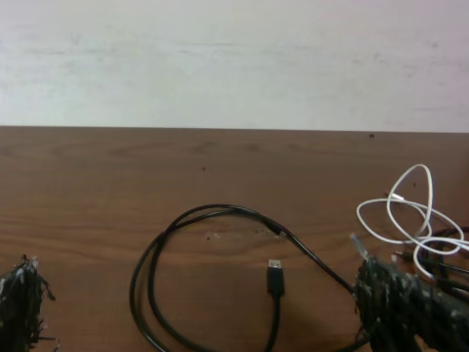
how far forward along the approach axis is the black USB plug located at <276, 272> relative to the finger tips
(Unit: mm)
169 millimetres
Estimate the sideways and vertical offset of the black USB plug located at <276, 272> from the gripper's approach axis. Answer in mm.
right: 81 millimetres; down: 143 millimetres
